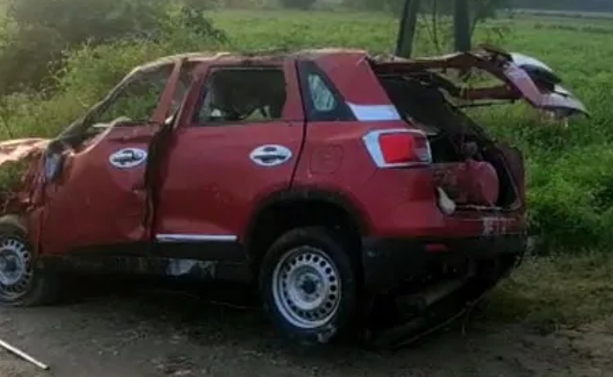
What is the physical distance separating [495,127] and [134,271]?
26.9ft

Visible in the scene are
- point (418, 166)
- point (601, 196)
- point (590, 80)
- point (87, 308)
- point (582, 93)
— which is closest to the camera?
point (418, 166)

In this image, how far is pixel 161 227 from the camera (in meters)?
7.23

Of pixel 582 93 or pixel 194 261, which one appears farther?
pixel 582 93

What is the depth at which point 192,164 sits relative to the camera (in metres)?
7.06

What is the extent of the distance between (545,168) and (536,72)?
5.51 metres

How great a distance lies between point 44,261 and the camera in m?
7.86

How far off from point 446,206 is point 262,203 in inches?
44.2

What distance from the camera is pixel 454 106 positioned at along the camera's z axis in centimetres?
744

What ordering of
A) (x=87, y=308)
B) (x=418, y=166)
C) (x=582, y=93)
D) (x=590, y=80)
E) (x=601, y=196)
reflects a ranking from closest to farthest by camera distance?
(x=418, y=166), (x=87, y=308), (x=601, y=196), (x=582, y=93), (x=590, y=80)

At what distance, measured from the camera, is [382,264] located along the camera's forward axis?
640 centimetres

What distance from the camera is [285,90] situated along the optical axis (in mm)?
6900

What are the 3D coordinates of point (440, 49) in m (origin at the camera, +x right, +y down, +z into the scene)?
(2.85, -2.95, 23.51)

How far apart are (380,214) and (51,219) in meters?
2.63

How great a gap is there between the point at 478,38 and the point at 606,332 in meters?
23.8

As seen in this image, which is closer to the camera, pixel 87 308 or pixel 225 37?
pixel 87 308

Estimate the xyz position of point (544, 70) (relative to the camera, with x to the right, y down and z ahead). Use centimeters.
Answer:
(147, -73, 684)

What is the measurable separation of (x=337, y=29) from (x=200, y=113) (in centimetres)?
4170

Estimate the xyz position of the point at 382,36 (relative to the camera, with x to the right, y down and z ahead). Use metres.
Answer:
(3.00, -6.05, 43.81)

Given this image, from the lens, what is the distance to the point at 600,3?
68.8 metres

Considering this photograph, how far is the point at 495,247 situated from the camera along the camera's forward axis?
22.3 ft

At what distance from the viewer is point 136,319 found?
24.9 ft
